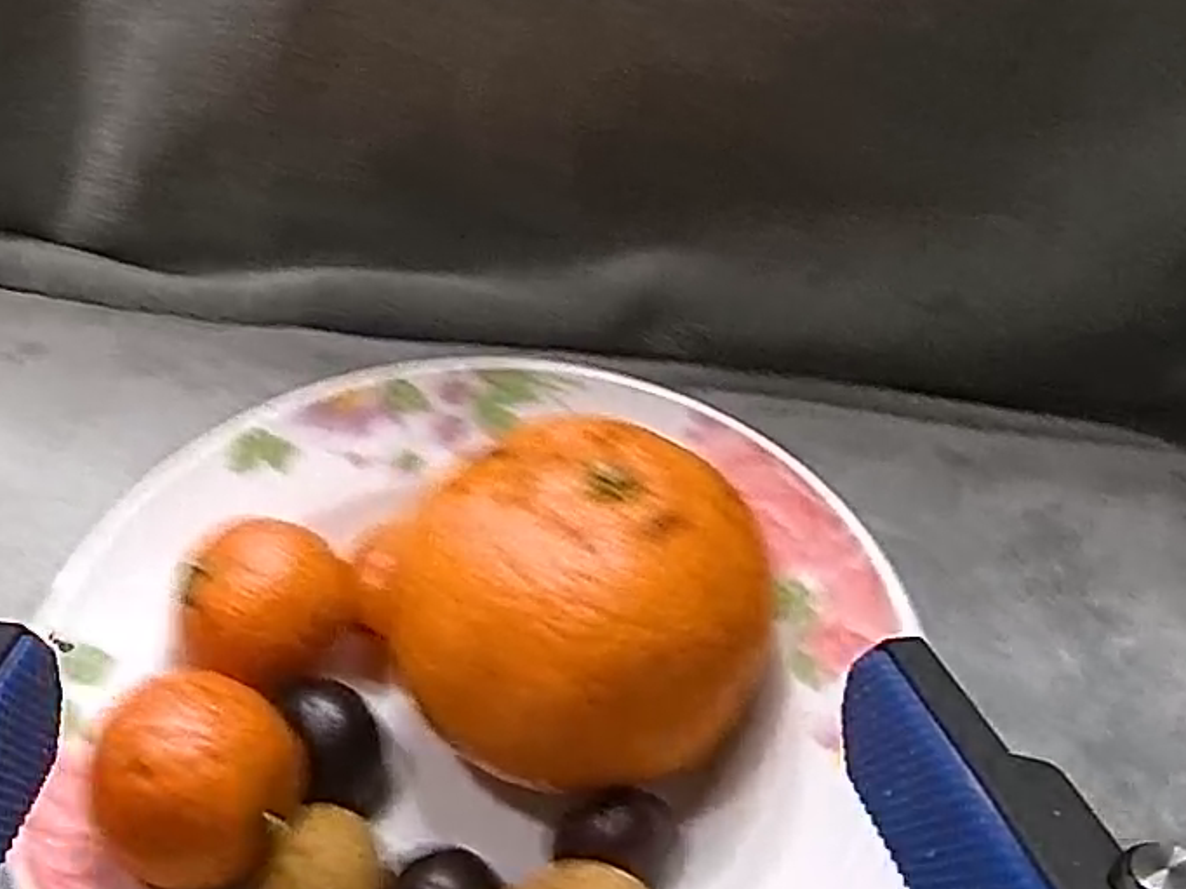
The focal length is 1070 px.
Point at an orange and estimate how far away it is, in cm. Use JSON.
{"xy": [586, 599], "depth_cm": 17.1}
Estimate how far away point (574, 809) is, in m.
0.183
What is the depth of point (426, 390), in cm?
25.6
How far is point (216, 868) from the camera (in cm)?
16.7
